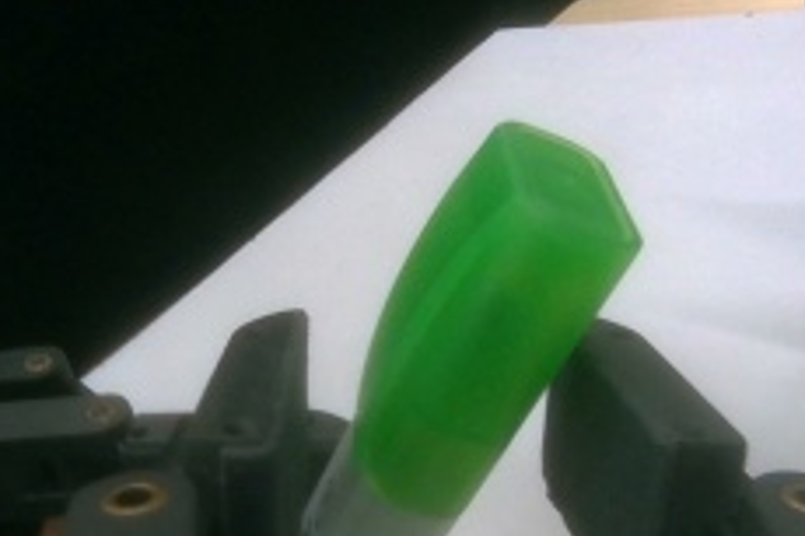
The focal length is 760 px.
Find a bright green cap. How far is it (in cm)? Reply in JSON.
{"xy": [495, 310], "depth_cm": 7.3}
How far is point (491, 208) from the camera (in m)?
0.07
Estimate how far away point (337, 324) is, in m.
0.37
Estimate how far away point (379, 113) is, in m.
1.12
